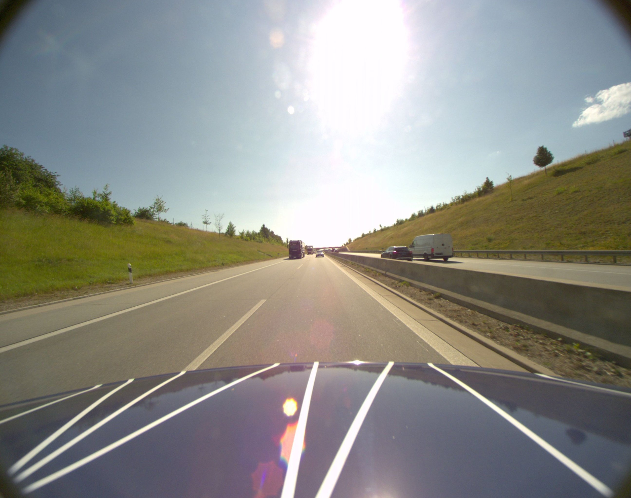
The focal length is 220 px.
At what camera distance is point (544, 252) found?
1636 cm

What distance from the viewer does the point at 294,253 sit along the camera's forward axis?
1726 inches

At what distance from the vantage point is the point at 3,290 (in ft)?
26.7

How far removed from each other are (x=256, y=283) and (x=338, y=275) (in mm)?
4994

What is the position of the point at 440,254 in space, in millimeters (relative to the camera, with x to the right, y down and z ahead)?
(10288, 283, 18449)

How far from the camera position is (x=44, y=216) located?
15.6 m

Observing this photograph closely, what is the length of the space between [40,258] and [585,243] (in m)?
34.8

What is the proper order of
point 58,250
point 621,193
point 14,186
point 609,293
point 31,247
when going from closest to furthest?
point 609,293, point 31,247, point 58,250, point 14,186, point 621,193

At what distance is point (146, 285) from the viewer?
1256 centimetres

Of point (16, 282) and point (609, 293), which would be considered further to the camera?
point (16, 282)

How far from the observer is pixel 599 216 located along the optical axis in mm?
19088

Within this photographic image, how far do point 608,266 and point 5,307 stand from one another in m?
27.5

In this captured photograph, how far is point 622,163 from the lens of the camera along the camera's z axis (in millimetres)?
27961

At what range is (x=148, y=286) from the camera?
1244 cm

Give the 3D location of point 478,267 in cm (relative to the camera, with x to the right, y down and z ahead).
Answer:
(1044, 103, 1430)

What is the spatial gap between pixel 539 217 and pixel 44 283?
41253mm

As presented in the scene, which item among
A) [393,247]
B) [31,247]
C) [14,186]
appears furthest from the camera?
[393,247]

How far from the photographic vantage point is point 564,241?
60.1 feet

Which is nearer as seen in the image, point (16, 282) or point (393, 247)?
point (16, 282)

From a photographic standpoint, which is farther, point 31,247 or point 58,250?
point 58,250

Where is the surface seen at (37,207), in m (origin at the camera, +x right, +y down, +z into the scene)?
(-19.44, -3.07, 15.42)

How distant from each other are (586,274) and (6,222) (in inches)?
1202

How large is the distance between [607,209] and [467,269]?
60.4ft
